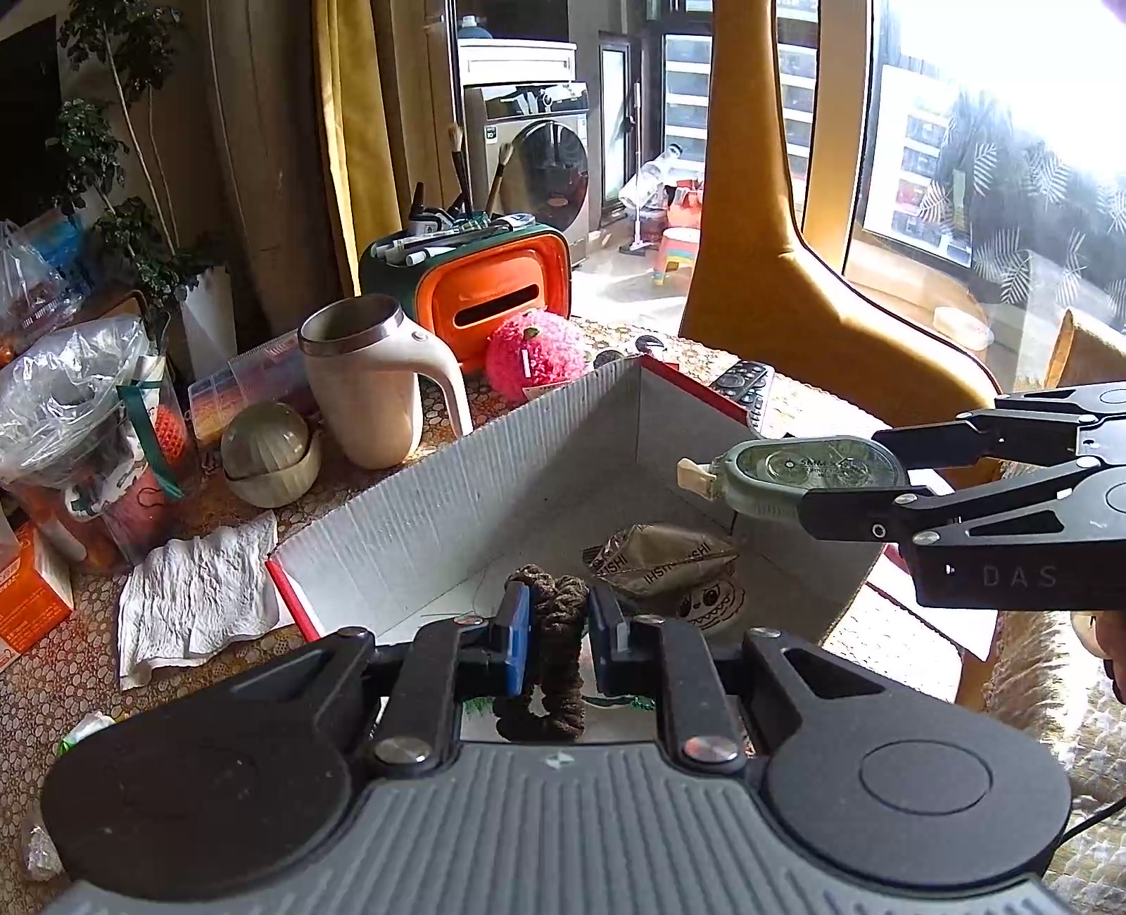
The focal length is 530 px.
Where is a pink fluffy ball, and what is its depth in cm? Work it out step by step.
Pixel: (539, 355)
Opposite edges: (485, 374), (578, 332)
Apparent size = sqrt((578 - 485)**2 + (374 - 332)**2) = 102 px
Physical size ~ 9.6 cm
Distance from the camera = focal length * physical size / apparent size = 530 * 9.6 / 102 = 49.9 cm
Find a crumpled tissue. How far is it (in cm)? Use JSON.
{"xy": [198, 592], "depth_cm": 34.5}
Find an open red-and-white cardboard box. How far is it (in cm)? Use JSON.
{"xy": [493, 485], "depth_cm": 33.2}
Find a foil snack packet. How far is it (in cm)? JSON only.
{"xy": [655, 557], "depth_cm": 30.5}
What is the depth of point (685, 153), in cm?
236.5
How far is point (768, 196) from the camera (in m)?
0.732
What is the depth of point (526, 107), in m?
1.549
